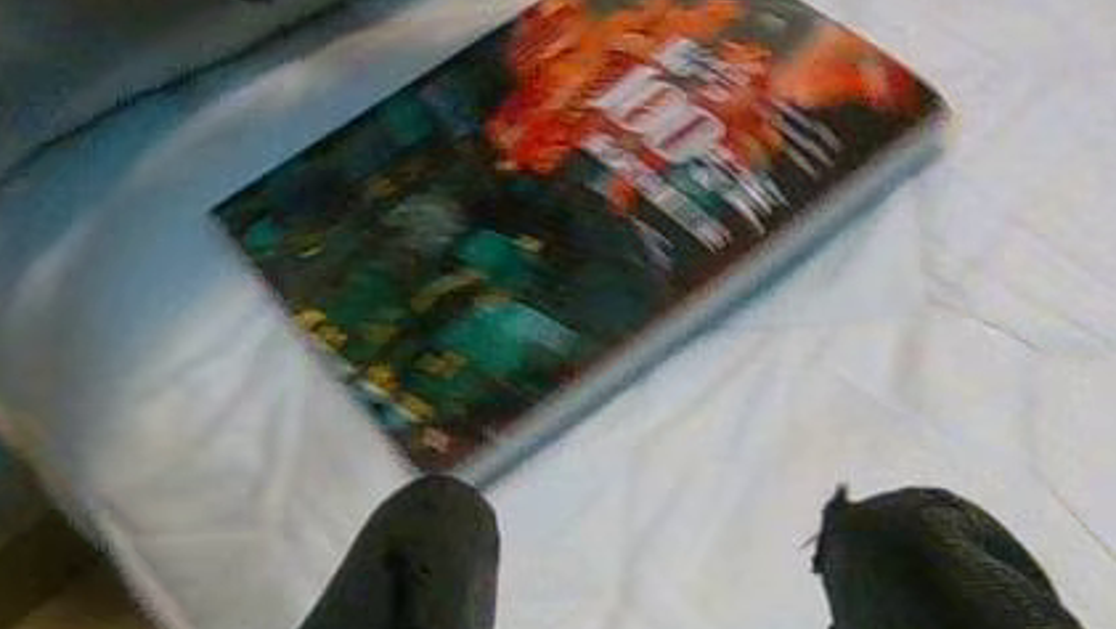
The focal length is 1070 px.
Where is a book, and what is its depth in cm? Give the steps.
Position in the image: (542, 213)
Edges: (326, 363), (818, 12)
Size in pixels = sqrt((818 - 326)^2 + (363 - 12)^2) = 604 px
Real size ≈ 20.1 cm
Distance = focal length * real size / size in pixels = 1070 * 20.1 / 604 = 35.6 cm
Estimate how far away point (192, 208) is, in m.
0.381
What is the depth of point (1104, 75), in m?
0.347
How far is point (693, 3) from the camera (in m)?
0.373
